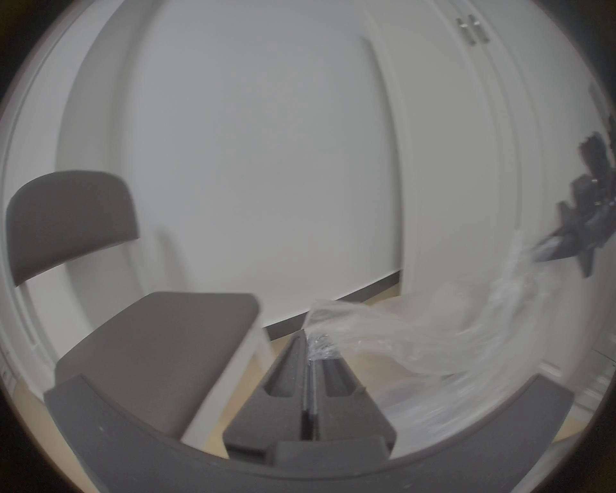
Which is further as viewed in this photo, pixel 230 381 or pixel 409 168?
pixel 409 168

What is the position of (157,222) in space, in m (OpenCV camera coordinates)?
(-0.523, -0.087, 0.456)

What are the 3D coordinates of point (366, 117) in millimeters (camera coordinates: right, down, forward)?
(286, -629, 658)

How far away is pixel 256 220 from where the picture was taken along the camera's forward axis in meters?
0.593

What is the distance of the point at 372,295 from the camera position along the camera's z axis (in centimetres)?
91.3

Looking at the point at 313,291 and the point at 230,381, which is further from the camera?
the point at 313,291

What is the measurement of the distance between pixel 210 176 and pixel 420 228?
0.761 metres

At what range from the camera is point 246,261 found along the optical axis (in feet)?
2.001

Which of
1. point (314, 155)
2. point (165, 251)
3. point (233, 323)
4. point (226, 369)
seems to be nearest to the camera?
point (226, 369)

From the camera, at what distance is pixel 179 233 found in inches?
19.50

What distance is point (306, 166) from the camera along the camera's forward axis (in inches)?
24.28

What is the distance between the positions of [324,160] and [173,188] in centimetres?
57.9

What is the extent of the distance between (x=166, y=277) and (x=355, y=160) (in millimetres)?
919

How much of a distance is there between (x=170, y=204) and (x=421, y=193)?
864 millimetres

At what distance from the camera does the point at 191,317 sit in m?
0.235

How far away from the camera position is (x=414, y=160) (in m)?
0.472

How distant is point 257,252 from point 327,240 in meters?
0.298

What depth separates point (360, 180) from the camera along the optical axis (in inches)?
28.36

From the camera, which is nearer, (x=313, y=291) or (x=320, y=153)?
(x=320, y=153)

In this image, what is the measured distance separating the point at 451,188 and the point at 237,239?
72.8 centimetres

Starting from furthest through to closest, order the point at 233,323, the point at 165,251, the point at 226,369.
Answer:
1. the point at 165,251
2. the point at 233,323
3. the point at 226,369

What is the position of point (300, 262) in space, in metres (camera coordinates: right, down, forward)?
(-0.030, 0.063, 0.695)

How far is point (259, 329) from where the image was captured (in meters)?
0.300
